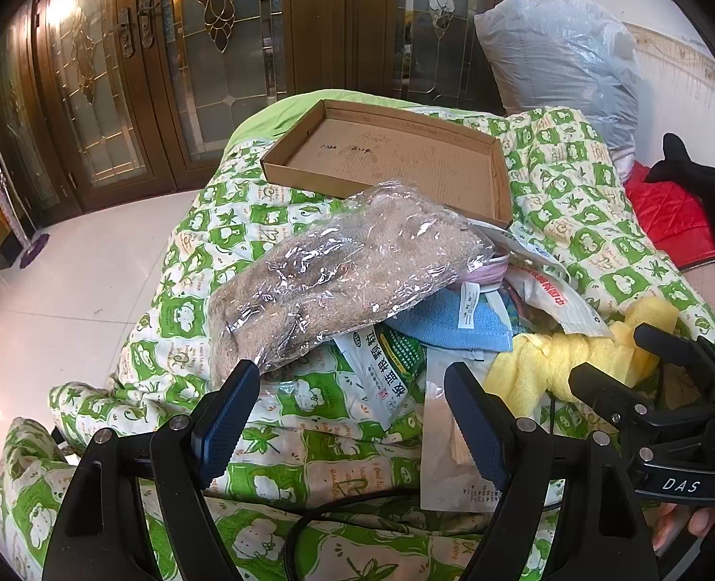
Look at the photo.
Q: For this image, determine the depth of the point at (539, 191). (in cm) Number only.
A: 34.2
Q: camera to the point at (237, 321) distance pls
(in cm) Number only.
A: 16.5
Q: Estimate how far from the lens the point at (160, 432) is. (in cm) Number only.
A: 6.2
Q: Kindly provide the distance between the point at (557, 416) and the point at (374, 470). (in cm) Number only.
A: 17.3
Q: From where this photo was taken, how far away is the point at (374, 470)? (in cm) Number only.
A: 14.2
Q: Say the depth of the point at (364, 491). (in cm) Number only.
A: 13.3
